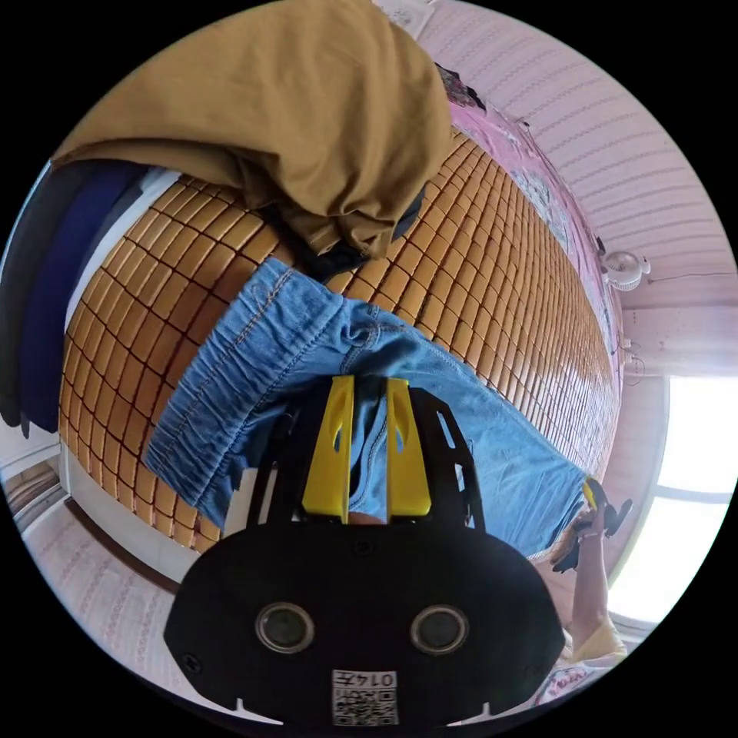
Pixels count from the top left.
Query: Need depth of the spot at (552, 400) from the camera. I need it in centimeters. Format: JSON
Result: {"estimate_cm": 35.5}
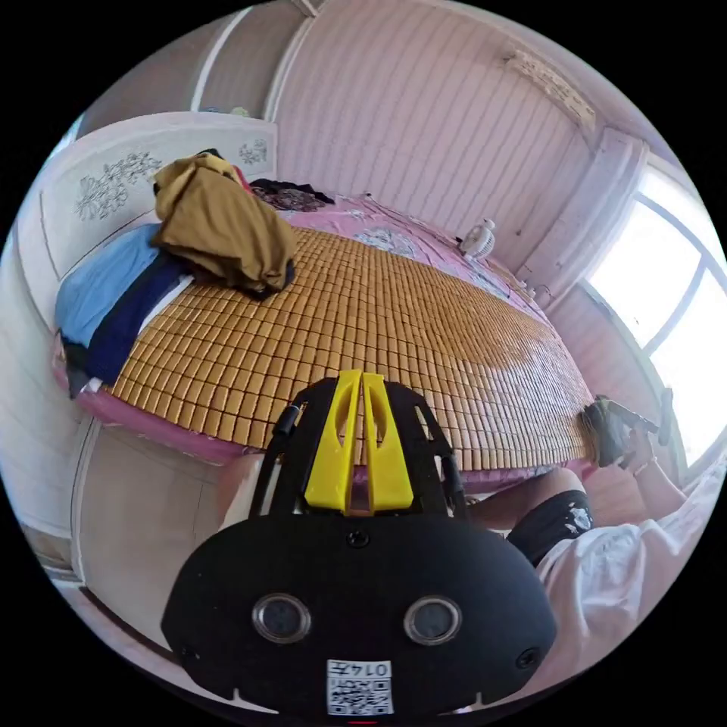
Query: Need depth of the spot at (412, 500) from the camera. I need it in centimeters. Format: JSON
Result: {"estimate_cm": 6.0}
